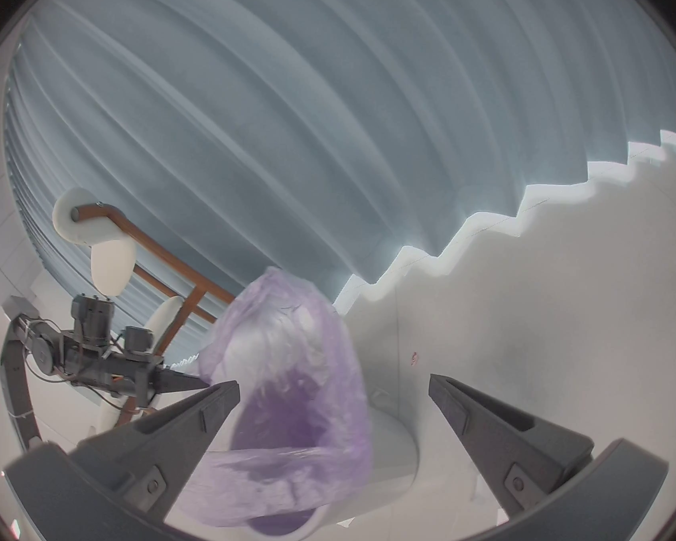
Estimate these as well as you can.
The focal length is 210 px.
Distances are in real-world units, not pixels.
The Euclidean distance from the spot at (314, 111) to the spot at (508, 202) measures 47.8 cm.
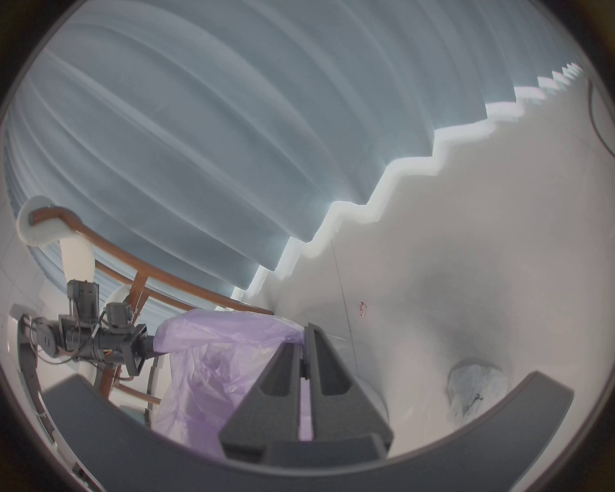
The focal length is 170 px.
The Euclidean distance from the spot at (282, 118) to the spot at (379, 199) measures 31.6 cm.
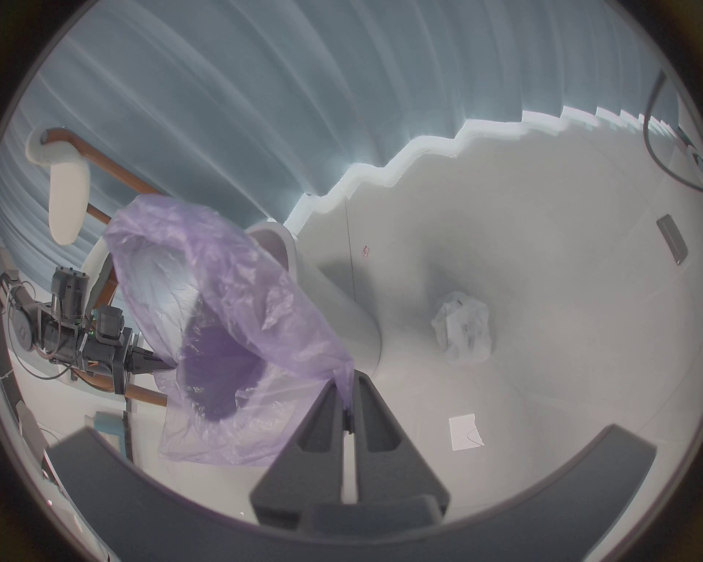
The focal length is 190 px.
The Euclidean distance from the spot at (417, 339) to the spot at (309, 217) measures 48.7 cm.
